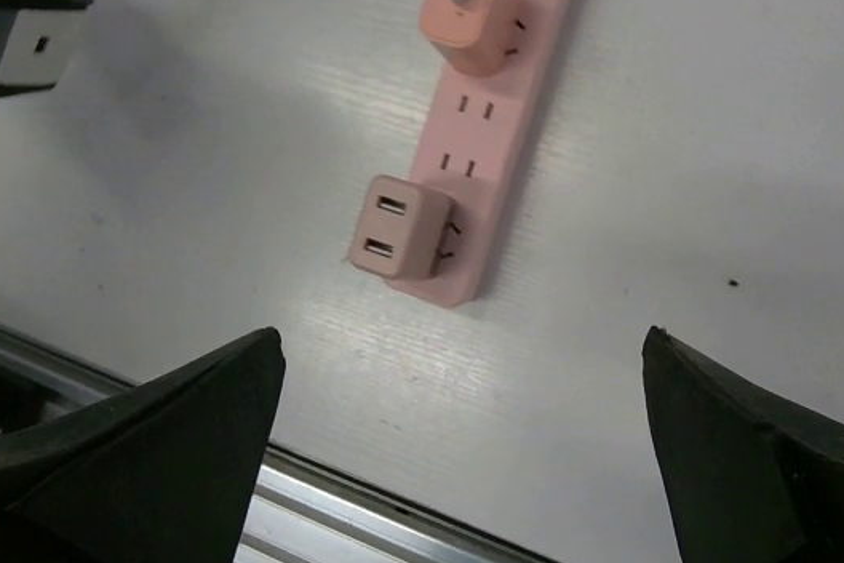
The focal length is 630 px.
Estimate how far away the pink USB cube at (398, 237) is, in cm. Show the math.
Physical size ≈ 3.9 cm
Edge pixels: (387, 277), (415, 183)
Size in pixels = √((415 - 387)² + (277 - 183)²) = 98 px
Depth = focal length × physical size / size in pixels = 630 × 3.9 / 98 = 25.1 cm
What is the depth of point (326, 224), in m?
0.340
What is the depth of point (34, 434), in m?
0.086
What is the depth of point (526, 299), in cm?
31.3
